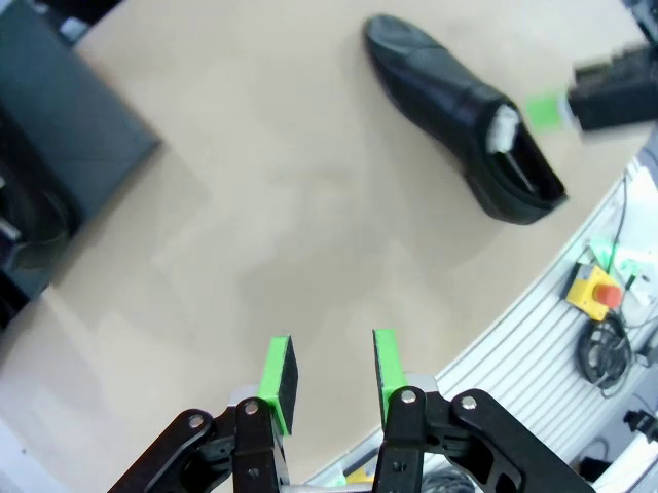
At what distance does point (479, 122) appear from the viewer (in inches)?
11.64

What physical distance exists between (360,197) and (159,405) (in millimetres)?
332

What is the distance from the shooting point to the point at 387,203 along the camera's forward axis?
386 mm

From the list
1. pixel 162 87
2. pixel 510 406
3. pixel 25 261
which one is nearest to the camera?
pixel 25 261

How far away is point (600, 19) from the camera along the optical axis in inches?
15.35

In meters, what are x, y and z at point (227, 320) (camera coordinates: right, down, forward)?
(-0.110, 0.072, 0.382)

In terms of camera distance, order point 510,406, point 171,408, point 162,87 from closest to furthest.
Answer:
point 162,87, point 171,408, point 510,406

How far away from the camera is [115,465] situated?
15.15 inches

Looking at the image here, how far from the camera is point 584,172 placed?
407mm

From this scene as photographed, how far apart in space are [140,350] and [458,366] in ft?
1.52

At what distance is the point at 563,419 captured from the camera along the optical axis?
59.9cm

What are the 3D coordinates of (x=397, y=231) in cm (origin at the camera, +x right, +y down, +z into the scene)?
(7.0, -2.2, 39.0)

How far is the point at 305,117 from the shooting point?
369 millimetres

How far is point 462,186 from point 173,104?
328 mm

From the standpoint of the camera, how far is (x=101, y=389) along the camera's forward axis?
14.72 inches

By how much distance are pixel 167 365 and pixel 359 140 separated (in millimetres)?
325

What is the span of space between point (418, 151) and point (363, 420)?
313 millimetres

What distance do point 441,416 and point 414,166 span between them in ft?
1.07

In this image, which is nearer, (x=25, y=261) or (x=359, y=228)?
(x=25, y=261)

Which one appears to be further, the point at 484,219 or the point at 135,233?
the point at 484,219

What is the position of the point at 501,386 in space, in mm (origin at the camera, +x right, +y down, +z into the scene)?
(295, 233, 575)

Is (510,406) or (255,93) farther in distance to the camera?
(510,406)

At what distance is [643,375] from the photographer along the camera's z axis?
61.0 cm
